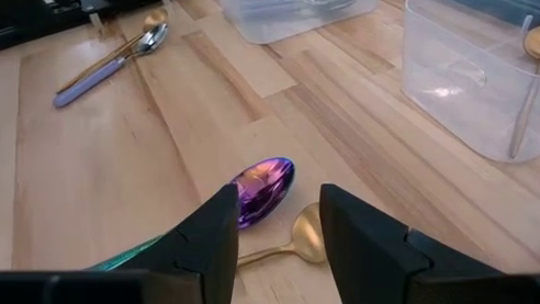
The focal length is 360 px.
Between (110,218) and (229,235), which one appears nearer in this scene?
(229,235)

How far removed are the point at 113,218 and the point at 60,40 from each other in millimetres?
341

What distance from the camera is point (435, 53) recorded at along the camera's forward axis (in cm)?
27.3

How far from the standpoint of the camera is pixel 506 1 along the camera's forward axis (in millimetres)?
346

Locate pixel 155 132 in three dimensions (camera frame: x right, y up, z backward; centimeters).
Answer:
(-10.6, 1.8, -32.4)

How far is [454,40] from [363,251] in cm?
22.6

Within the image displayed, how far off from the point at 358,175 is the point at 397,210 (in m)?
0.04

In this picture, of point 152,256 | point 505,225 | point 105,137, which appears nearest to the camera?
point 152,256

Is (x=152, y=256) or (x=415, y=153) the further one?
(x=415, y=153)

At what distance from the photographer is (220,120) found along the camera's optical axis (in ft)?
1.08

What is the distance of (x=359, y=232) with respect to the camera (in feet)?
0.26

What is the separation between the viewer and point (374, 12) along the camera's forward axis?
17.55 inches

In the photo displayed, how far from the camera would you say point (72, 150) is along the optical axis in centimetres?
31.6

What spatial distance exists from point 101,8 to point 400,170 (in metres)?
0.45

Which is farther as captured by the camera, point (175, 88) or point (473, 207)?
point (175, 88)

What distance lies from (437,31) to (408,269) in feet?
0.81

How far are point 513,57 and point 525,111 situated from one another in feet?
0.53

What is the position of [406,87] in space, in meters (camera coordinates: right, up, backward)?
(0.121, 0.058, -0.323)

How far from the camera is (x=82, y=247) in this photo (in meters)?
0.25

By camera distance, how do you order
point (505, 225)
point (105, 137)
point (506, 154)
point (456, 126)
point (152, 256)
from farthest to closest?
point (105, 137) > point (456, 126) > point (506, 154) > point (505, 225) > point (152, 256)

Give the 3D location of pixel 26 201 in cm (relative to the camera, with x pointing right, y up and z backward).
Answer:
(-19.6, -4.0, -27.9)

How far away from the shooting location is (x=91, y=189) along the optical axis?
0.28 meters

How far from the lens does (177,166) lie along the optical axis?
0.959 ft
